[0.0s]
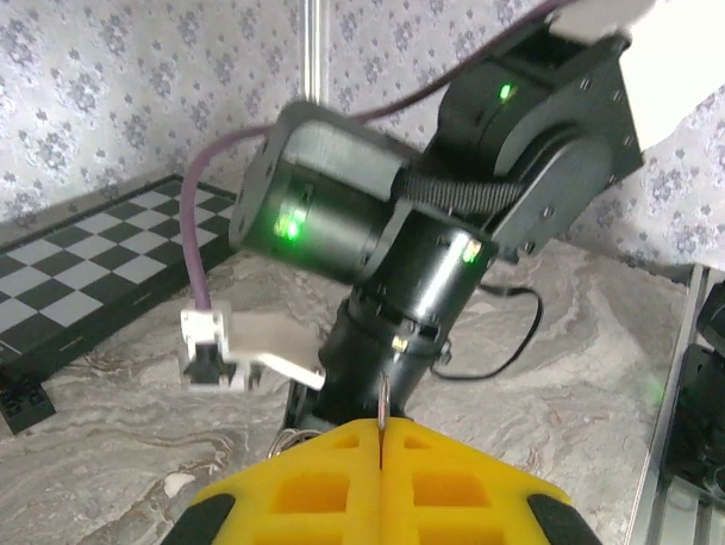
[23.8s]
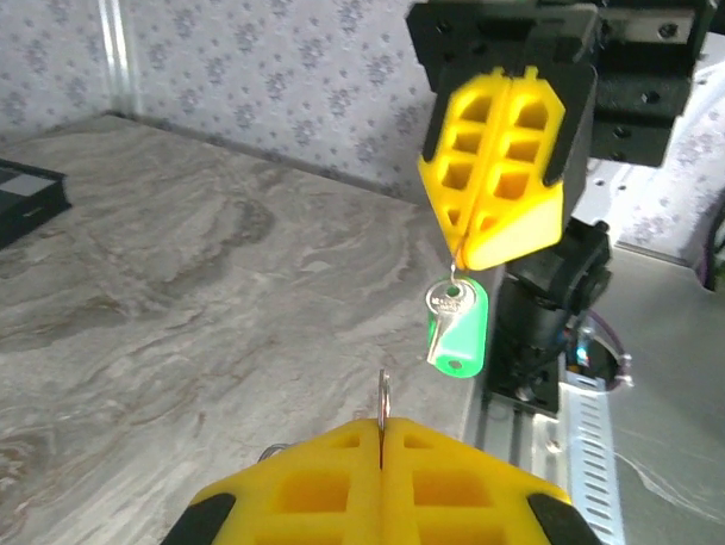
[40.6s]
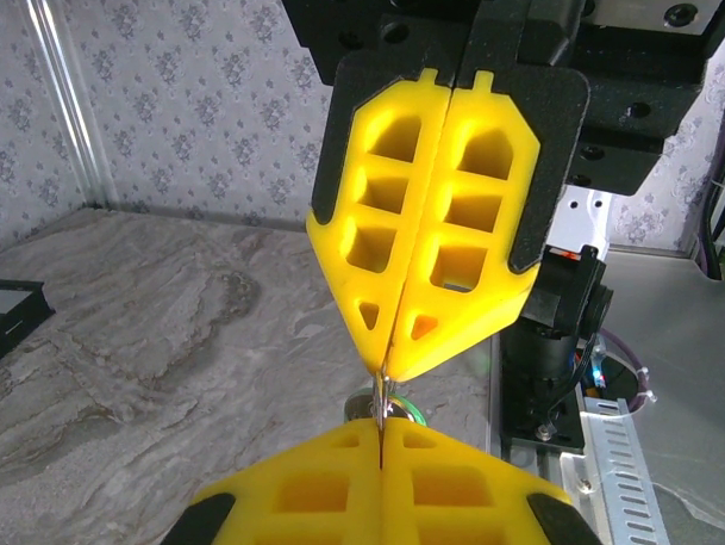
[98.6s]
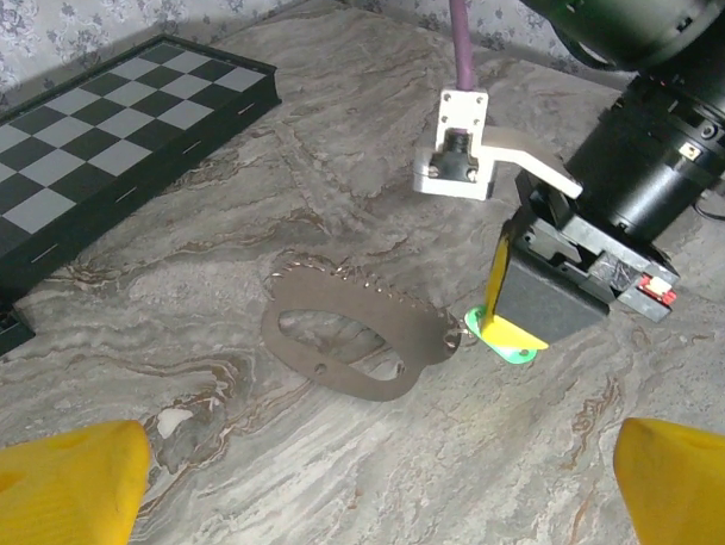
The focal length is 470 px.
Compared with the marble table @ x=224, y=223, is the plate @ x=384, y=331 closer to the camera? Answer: Yes.
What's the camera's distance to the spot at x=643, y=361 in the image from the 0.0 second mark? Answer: 491 mm.
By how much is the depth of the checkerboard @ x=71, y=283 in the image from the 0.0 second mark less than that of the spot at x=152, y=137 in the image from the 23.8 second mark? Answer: 296 mm.
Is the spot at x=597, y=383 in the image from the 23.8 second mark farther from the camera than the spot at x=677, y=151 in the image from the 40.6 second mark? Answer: No.
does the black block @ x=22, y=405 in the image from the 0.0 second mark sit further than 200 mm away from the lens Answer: Yes.
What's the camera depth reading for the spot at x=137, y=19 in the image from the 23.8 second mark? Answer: 809 mm.
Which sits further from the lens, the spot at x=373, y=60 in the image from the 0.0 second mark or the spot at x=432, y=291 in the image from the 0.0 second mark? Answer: The spot at x=373, y=60 in the image from the 0.0 second mark.
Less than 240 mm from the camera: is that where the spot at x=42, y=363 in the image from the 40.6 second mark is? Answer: No.
